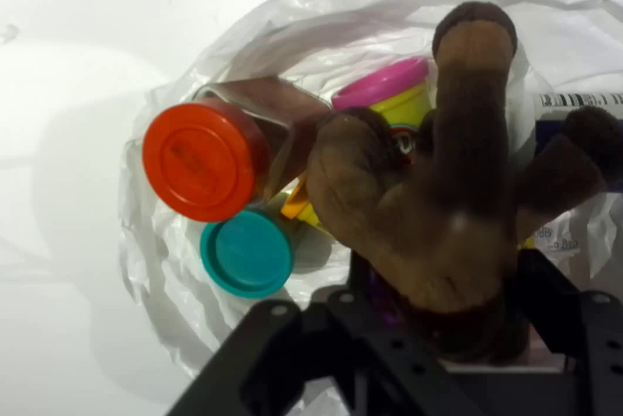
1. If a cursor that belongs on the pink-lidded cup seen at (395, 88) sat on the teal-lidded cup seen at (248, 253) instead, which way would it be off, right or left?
left
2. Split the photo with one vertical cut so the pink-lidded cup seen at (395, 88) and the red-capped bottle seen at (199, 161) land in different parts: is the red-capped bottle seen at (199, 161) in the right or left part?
left
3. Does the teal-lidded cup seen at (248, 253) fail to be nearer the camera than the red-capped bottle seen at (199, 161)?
yes
